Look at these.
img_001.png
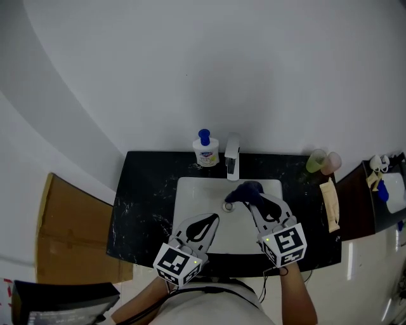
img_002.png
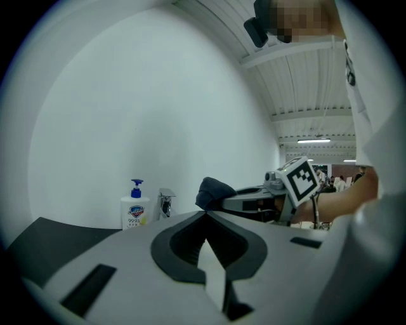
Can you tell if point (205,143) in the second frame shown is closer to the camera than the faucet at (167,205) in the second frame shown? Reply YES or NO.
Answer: NO.
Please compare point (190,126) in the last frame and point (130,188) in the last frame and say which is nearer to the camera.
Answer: Point (130,188) in the last frame.
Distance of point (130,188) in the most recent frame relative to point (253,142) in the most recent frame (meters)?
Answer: 1.197 m.
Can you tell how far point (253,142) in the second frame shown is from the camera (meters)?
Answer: 1.057 m.
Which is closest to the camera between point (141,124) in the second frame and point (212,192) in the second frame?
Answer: Point (212,192) in the second frame.
